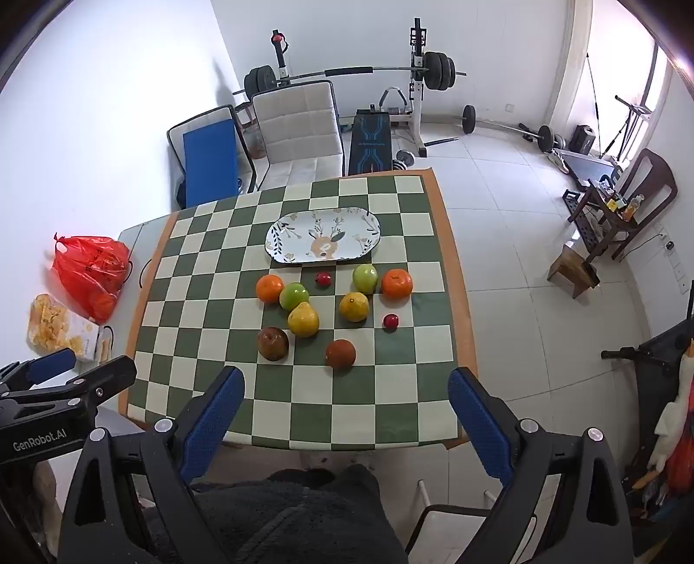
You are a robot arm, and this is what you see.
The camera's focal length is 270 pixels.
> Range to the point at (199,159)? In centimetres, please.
107.4
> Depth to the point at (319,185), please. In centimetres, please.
73.5
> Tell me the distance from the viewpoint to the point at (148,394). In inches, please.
20.2
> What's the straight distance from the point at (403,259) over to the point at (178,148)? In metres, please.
1.360
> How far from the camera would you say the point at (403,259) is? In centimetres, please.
59.4
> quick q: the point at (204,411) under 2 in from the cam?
No.
